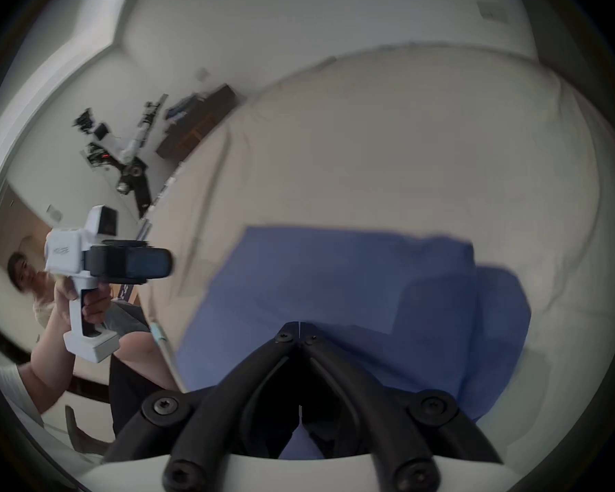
Comparing the surface at (175,94) and the surface at (361,316), the smaller distance from the camera belongs to the surface at (361,316).
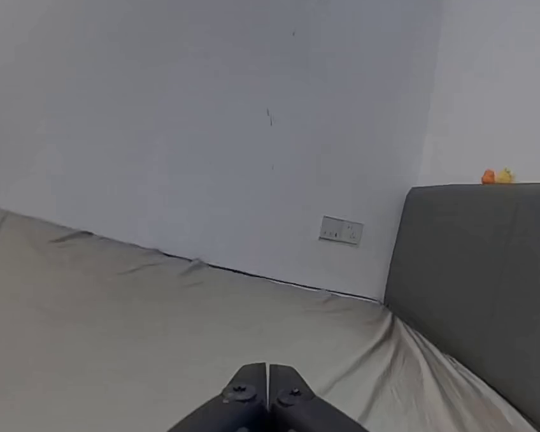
Comparing the surface at (177,42) and the surface at (449,382), the smaller distance from the camera belongs to the surface at (449,382).
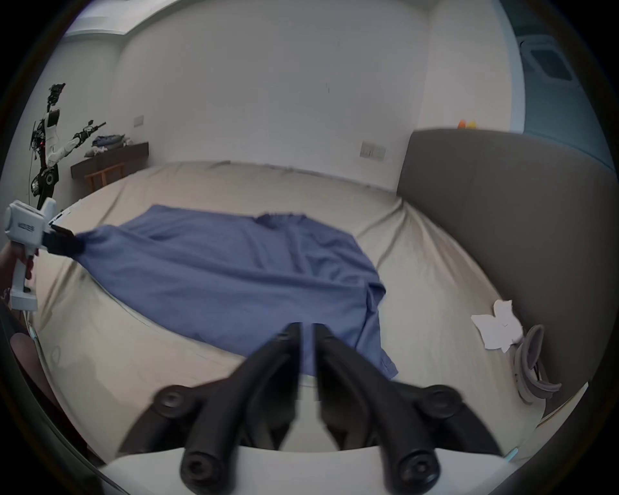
Comparing the surface at (171,350) and the surface at (283,135), the smaller distance from the camera belongs to the surface at (171,350).
